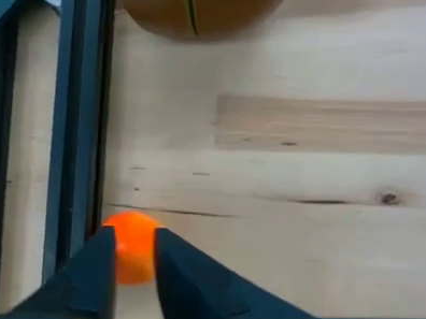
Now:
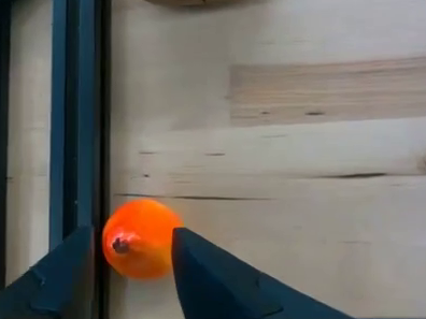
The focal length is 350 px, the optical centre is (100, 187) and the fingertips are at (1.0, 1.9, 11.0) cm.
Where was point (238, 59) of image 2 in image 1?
[226, 89]
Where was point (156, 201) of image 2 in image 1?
[144, 213]
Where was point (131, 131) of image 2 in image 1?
[125, 147]
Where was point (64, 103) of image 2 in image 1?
[65, 118]
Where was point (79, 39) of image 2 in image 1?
[83, 59]
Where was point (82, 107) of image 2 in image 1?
[82, 124]
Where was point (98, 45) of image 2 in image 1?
[100, 67]
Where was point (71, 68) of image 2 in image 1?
[74, 86]
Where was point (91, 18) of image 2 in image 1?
[96, 42]
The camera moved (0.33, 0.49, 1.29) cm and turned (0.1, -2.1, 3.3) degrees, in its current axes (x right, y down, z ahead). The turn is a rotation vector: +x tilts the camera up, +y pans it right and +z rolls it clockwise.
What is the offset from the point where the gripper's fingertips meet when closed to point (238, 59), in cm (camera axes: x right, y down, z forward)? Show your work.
In image 1: (226, 89)
Lens distortion: small
Corrected for the turn = (226, 89) rotated by (-0.1, 2.1, -3.3) degrees = (235, 81)
Shift in y = 81 - 59 = 22 px
Pixels from centre = 81 - 187 = -106 px
Depth = (focal length * move down - pixels from centre * move ahead) / shift = (350 * 0.49 - (-106) * 1.29) / 22 = (171.5 - (-136.74)) / 22 = 308.24 / 22 = 14.0 cm
Right of the camera = (x - centre x) * depth / focal length = (238 - 100) * 14.0 / 350 = 5.5 cm
Down from the camera = (y - centre y) * depth / focal length = (59 - 187) * 14.0 / 350 = -5.1 cm
From the fingertips = (right, down, depth) - fingertips = (5.5, -5.1, 14.0) - (1.0, 1.9, 11.0) = (4.5, -7.0, 3.0) cm
Between the fingers? no
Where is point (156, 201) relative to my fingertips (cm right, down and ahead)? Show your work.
In image 1: (144, 213)
Lens distortion: small
Corrected for the turn = (144, 213) rotated by (-0.1, 2.1, -3.3) degrees = (159, 211)
Shift in y = 211 - 201 = 10 px
Pixels from centre = 211 - 187 = 24 px
Depth = (focal length * move down - pixels from centre * move ahead) / shift = (350 * 0.49 - 24 * 1.29) / 10 = (171.5 - 30.96) / 10 = 140.54 / 10 = 14.1 cm
Right of the camera = (x - centre x) * depth / focal length = (156 - 100) * 14.1 / 350 = 2.3 cm
Down from the camera = (y - centre y) * depth / focal length = (201 - 187) * 14.1 / 350 = 0.6 cm
From the fingertips = (right, down, depth) - fingertips = (2.3, 0.6, 14.1) - (1.0, 1.9, 11.0) = (1.3, -1.3, 3.1) cm
Between the fingers? no
